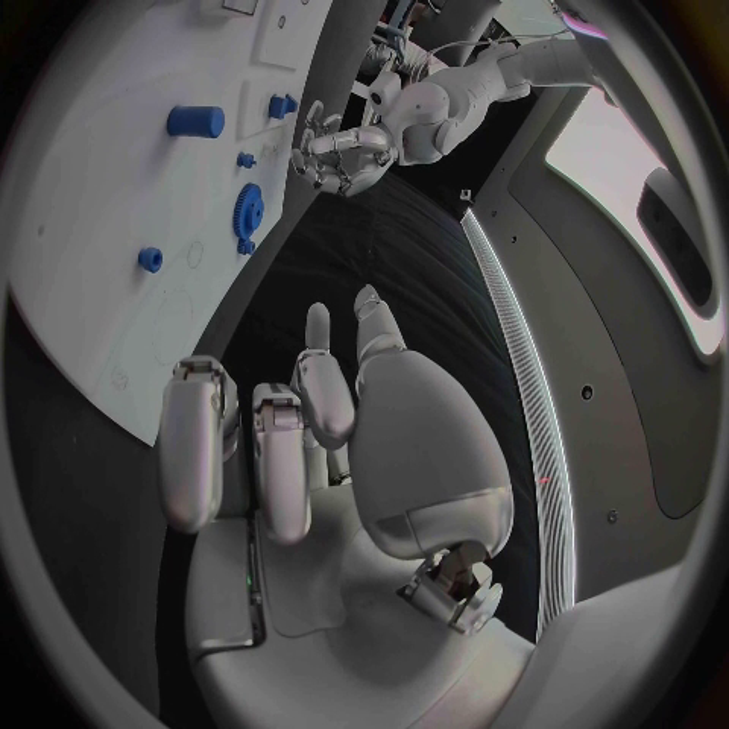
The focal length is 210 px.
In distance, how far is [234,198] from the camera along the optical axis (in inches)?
7.21

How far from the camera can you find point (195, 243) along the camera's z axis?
0.147m

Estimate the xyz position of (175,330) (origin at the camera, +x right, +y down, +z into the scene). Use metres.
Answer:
(-0.185, -0.026, 0.156)

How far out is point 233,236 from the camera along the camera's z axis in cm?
21.5

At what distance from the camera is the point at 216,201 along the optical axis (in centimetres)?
15.3

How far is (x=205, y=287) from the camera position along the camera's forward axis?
0.193 meters

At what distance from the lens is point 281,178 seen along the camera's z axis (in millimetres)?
287

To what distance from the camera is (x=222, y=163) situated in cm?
13.5

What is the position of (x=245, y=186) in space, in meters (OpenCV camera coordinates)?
(-0.140, -0.175, 0.194)

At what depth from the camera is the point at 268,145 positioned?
19.6 centimetres

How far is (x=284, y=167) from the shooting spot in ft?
0.914

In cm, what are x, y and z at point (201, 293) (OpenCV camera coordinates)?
(-17.9, -6.3, 18.7)
